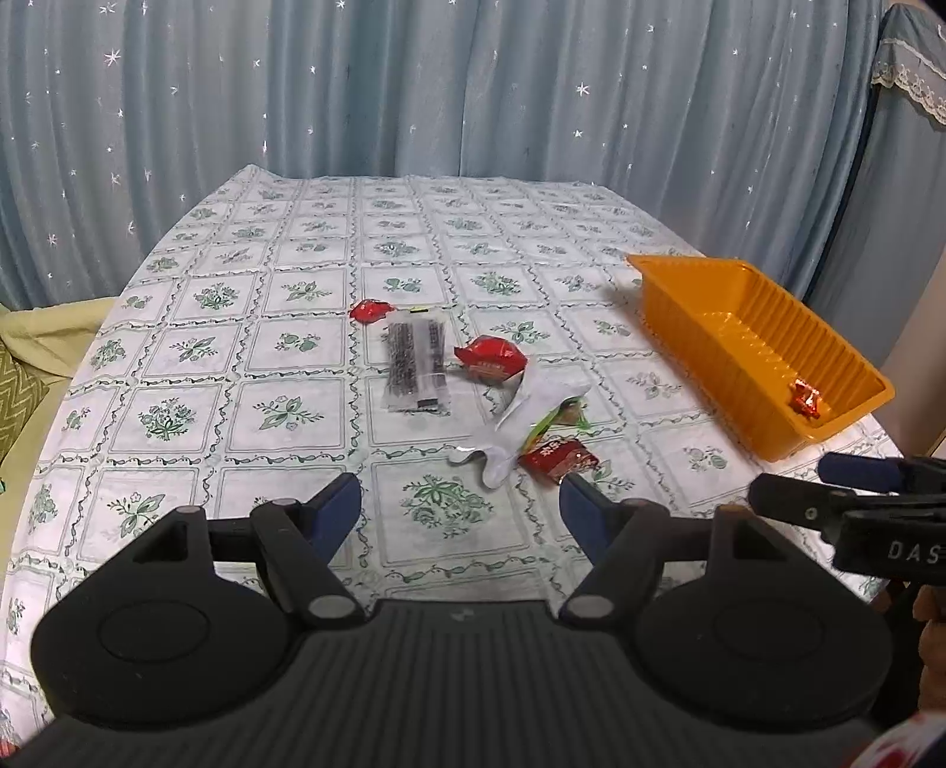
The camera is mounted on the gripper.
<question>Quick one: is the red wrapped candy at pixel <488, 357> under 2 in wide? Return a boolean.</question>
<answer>True</answer>
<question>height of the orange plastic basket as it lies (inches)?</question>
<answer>It's 2.5 in tall.</answer>
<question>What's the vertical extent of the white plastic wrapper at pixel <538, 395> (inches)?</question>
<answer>It's 1.2 in tall.</answer>
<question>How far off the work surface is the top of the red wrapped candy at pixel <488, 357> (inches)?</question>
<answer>Its top is 1.4 in up.</answer>
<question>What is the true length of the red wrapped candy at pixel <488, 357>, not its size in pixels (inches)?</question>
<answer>Roughly 2.0 in at its longest.</answer>
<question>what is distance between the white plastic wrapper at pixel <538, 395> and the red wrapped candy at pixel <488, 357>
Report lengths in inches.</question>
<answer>Straight line: 1.8 in.</answer>
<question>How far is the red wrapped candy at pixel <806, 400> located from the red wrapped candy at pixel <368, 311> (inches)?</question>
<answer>Straight line: 17.2 in.</answer>
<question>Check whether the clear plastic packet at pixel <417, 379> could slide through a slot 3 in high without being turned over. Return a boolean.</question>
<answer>True</answer>
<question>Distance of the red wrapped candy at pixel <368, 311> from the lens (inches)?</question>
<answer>Close to 15.5 in.</answer>
